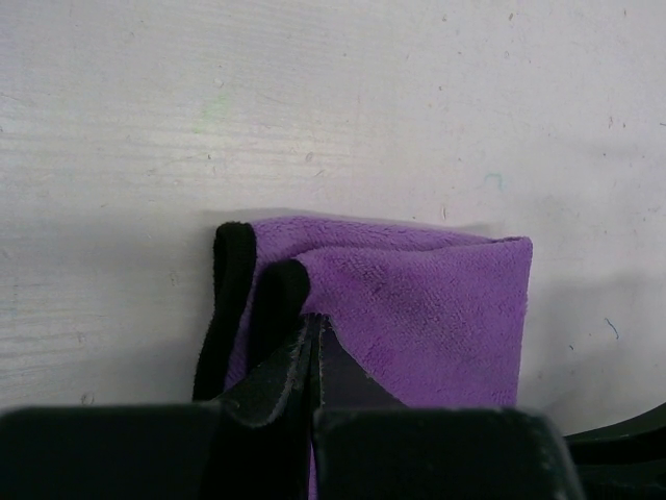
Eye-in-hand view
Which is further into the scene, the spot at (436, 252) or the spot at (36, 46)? spot at (436, 252)
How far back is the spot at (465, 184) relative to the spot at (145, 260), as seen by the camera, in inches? 2.4
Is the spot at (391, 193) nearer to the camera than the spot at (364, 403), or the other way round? spot at (364, 403)
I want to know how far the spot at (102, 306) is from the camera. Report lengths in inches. 5.2
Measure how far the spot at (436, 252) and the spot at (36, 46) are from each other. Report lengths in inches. 6.1
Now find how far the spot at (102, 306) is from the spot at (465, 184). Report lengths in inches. 6.4
